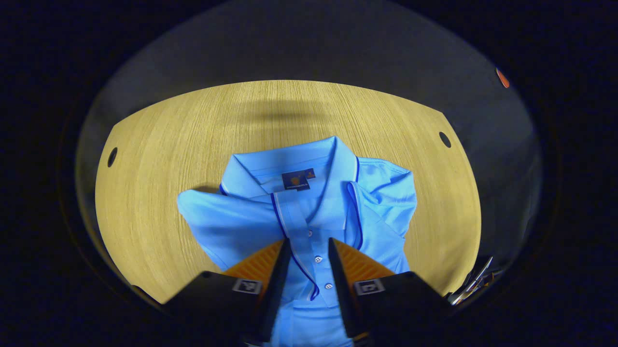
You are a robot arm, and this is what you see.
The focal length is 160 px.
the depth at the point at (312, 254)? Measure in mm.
141 millimeters
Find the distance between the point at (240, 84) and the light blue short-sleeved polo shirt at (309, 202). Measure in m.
0.28 meters
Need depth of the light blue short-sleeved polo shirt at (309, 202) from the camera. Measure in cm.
18 centimeters
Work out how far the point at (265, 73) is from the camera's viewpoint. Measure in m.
0.22 meters
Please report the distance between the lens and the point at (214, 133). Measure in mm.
192 millimeters
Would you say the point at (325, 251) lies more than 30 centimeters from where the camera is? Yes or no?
No
